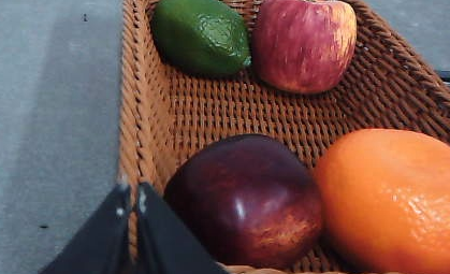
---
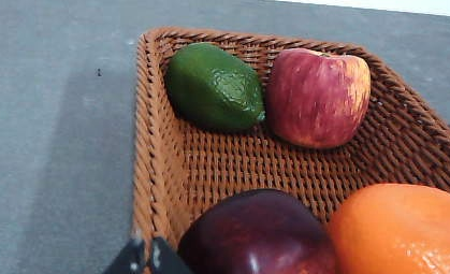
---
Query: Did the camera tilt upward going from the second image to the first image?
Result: no
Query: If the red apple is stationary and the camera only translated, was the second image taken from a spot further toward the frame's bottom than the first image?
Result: no
